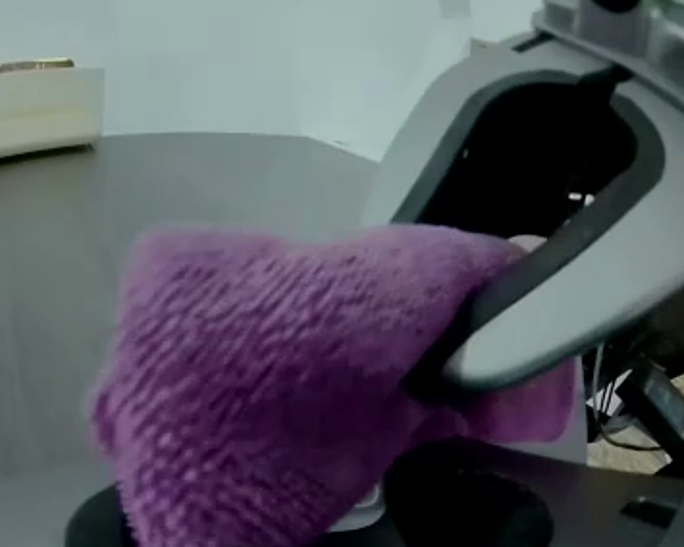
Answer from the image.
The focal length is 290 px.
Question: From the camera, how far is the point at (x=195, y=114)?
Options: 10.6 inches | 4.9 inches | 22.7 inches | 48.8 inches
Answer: 22.7 inches

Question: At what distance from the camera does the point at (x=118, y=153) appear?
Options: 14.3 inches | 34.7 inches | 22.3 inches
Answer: 14.3 inches

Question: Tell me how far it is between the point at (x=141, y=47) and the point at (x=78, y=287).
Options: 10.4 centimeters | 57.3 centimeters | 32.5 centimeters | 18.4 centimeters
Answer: 57.3 centimeters

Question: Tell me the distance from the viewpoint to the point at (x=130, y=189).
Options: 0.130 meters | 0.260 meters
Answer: 0.260 meters

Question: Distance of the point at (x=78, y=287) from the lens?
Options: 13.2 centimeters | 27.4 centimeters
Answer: 13.2 centimeters

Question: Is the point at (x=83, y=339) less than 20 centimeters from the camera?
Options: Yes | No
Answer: Yes

